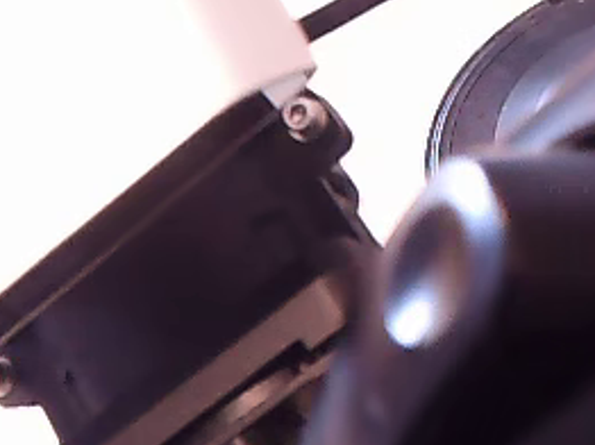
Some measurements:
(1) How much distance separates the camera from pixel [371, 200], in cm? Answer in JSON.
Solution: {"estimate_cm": 37.6}
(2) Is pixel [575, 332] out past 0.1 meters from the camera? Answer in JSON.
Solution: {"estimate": false}
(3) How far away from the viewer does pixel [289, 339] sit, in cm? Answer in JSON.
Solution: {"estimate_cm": 15.8}
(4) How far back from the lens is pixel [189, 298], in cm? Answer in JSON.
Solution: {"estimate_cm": 16.3}
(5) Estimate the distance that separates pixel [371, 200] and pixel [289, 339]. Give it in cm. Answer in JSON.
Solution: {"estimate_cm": 22.1}
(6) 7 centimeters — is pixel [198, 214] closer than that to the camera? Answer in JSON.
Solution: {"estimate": false}
